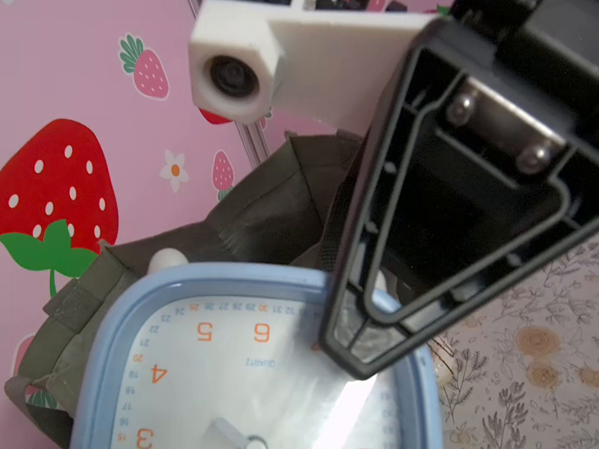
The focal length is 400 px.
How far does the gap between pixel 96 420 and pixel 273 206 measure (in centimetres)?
27.1

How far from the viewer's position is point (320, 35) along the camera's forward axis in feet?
0.403

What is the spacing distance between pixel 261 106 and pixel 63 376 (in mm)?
293

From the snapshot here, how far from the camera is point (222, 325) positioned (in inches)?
4.43

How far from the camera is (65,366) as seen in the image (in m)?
0.305

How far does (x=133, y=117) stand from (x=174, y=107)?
8.6 cm

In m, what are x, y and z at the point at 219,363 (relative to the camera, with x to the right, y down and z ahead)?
(-0.023, 0.037, 0.108)

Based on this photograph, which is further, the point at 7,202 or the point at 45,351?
the point at 7,202

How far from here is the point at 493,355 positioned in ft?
1.497

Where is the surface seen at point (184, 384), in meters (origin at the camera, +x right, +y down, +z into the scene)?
(-0.032, 0.042, 0.104)

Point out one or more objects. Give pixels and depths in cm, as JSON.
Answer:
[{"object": "clock", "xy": [251, 428], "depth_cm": 10.1}]

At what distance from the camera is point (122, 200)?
55.1 cm

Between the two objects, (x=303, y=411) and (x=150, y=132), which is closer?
(x=303, y=411)

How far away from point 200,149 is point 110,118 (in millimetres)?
179

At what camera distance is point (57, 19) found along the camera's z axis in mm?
480

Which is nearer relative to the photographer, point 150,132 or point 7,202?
point 7,202

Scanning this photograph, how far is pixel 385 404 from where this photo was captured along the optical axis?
107 millimetres

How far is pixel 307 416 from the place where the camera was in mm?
104
